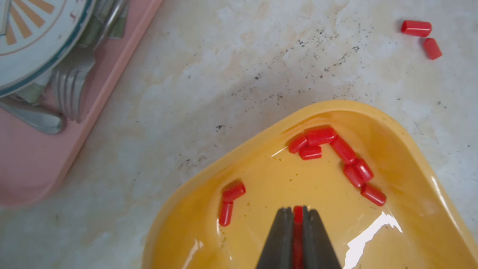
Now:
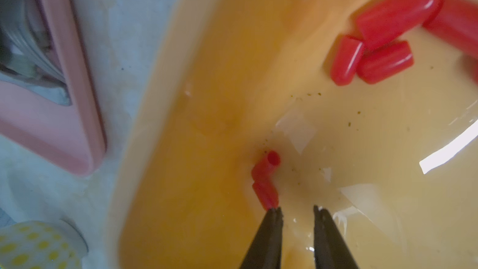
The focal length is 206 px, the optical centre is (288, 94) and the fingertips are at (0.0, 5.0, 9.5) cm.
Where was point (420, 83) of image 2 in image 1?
[323, 167]
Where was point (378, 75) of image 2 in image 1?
[307, 157]
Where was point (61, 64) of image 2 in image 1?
[87, 98]
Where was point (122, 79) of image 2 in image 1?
[130, 128]
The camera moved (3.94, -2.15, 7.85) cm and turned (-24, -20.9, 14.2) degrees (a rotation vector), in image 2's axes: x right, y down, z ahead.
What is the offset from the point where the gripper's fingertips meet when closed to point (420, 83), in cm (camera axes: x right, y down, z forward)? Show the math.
Match in image 1: (323, 167)
Lens distortion: small, but non-square pixels can throw off triangulation
Estimated depth ≈ 7.6 cm
Right of the camera = (x − centre x) × depth ÷ focal length = (420 − 288) × 7.6 ÷ 206 = 4.9 cm
Down from the camera = (y − centre y) × depth ÷ focal length = (83 − 94) × 7.6 ÷ 206 = -0.4 cm
From the fingertips = (right, down, depth) − fingertips = (4.9, -0.4, 7.6) − (0.0, 5.0, 9.5) = (4.9, -5.4, -1.9) cm
Would closing now pinch that exact spot? no
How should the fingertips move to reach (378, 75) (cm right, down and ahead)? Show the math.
Match in image 1: (307, 157)
Lens distortion: small, but non-square pixels can throw off triangulation
Estimated depth ≈ 7.6 cm
Right of the camera = (x − centre x) × depth ÷ focal length = (378 − 288) × 7.6 ÷ 206 = 3.3 cm
Down from the camera = (y − centre y) × depth ÷ focal length = (75 − 94) × 7.6 ÷ 206 = -0.7 cm
From the fingertips = (right, down, depth) − fingertips = (3.3, -0.7, 7.6) − (0.0, 5.0, 9.5) = (3.3, -5.7, -1.9) cm
Would closing now pinch that exact spot? no
